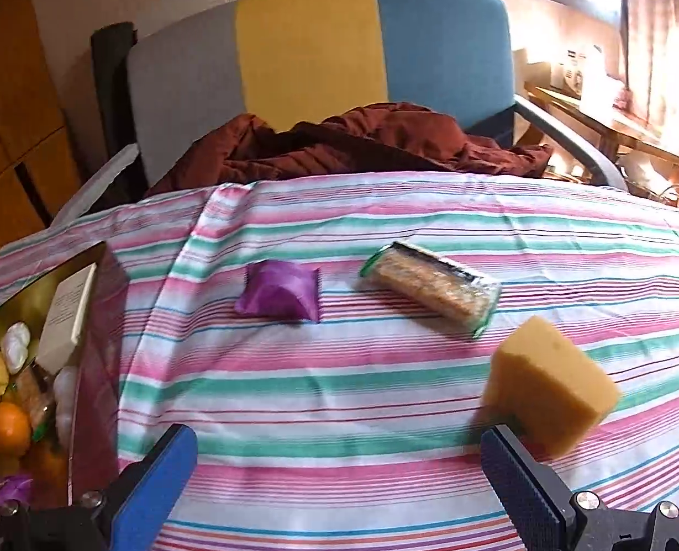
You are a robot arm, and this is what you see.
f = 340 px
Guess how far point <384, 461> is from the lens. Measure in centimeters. 16.7 centimeters
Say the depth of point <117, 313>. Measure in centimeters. 25.9 centimeters
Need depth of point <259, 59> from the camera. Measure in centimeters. 75.2 centimeters
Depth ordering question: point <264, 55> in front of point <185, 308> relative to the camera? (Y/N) N
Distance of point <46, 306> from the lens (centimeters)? 28.8 centimeters
